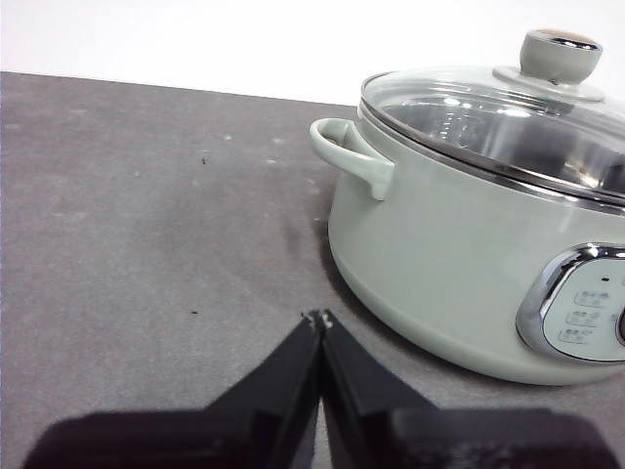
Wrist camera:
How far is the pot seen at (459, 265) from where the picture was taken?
roughly 239mm

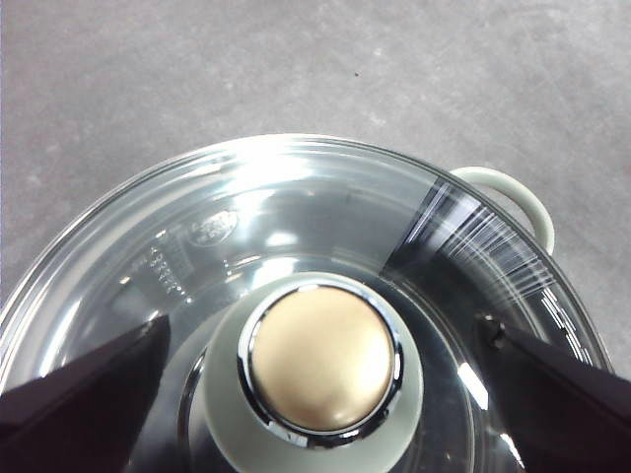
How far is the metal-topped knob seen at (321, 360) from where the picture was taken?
roughly 125mm

